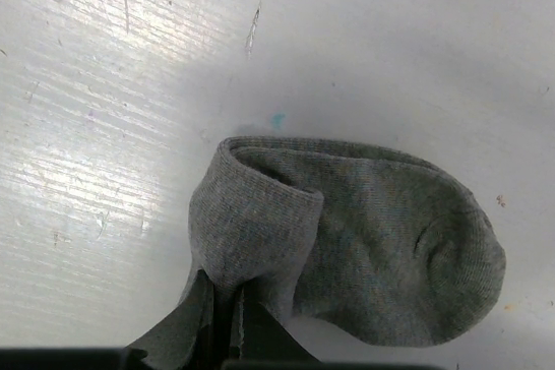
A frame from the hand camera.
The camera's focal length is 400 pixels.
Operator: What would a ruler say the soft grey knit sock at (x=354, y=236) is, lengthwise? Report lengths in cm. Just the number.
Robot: 11.9
